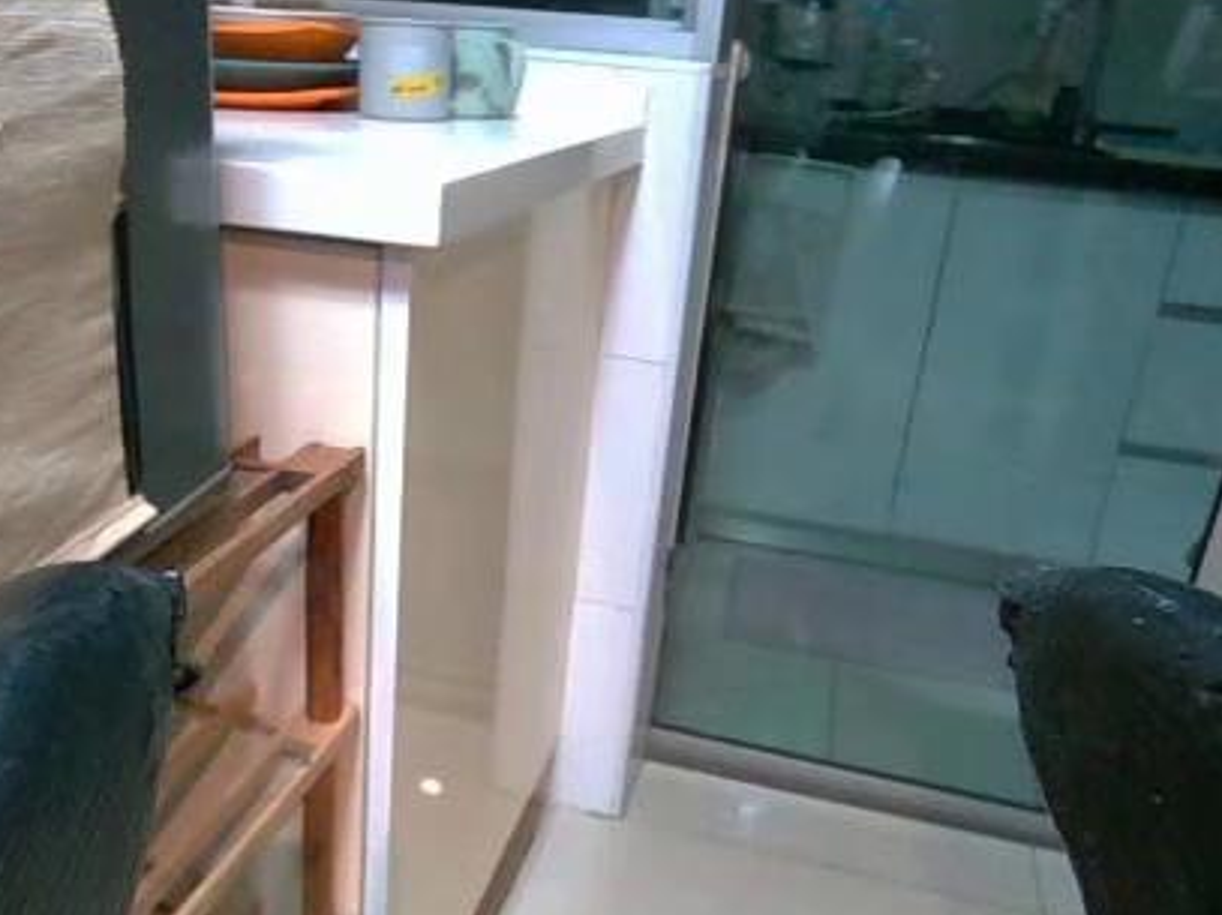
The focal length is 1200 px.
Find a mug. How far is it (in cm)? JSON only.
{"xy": [403, 52], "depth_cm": 95.9}
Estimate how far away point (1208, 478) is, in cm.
118.4
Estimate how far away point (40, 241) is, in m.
0.425
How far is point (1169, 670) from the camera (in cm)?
7.6
